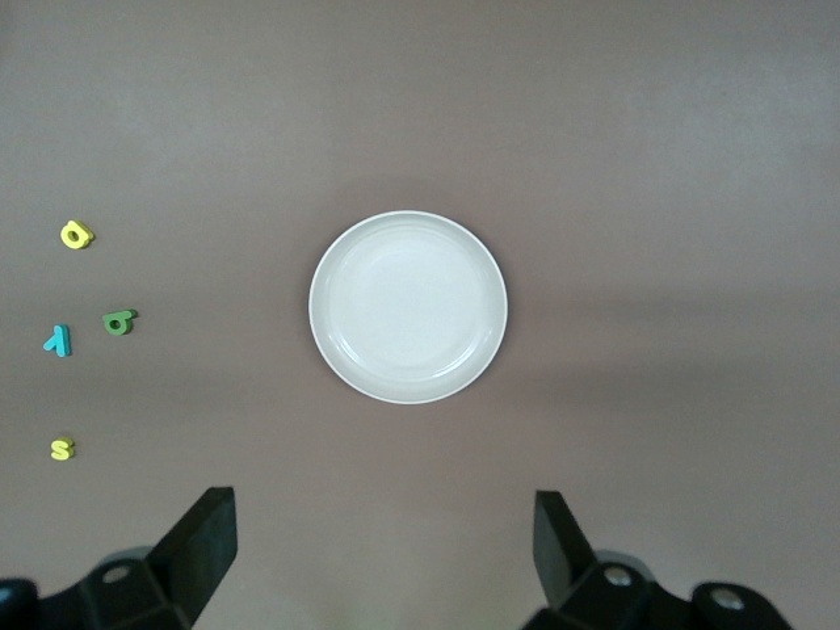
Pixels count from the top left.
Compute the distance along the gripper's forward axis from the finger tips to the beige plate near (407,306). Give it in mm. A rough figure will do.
370 millimetres
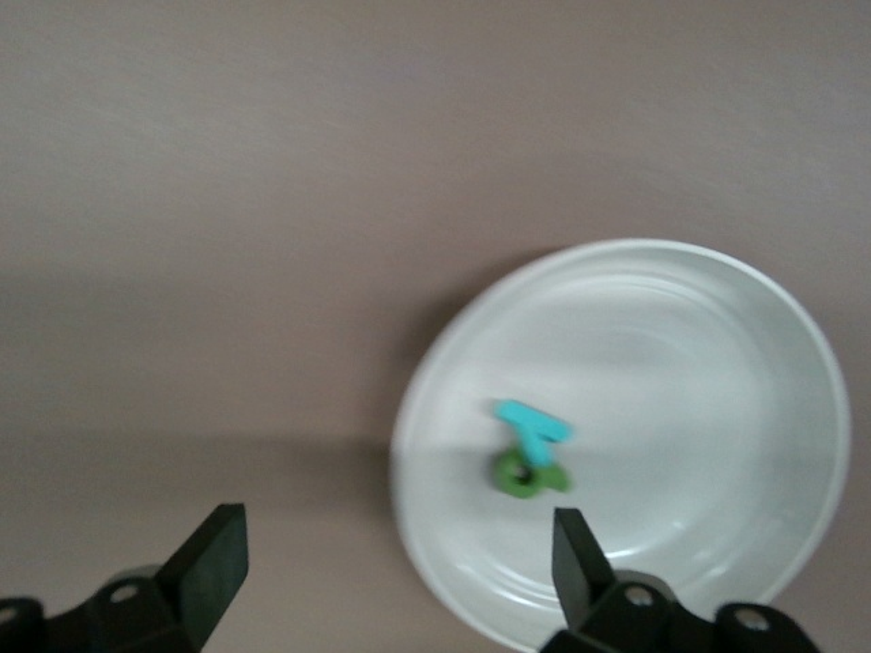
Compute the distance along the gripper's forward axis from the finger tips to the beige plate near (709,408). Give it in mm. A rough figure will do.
82 millimetres
